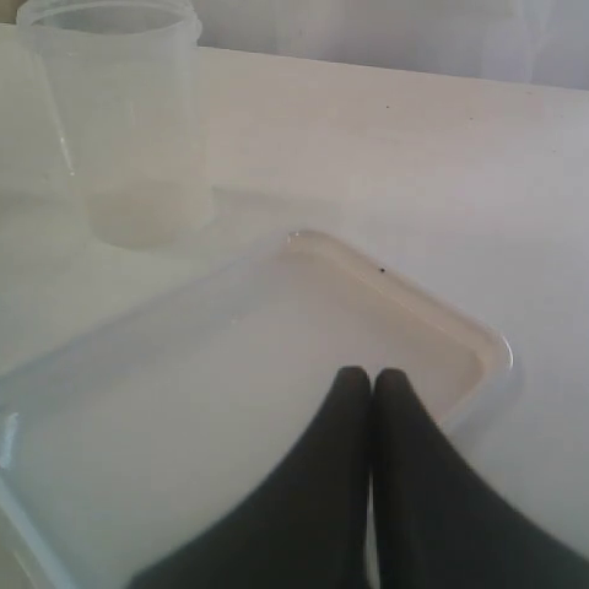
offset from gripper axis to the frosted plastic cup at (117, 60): 0.121 m left, then 0.065 m up.
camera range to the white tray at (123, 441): 0.266 m.
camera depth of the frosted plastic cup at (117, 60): 0.300 m.
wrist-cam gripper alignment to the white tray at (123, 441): 0.106 m left, then 0.089 m down.
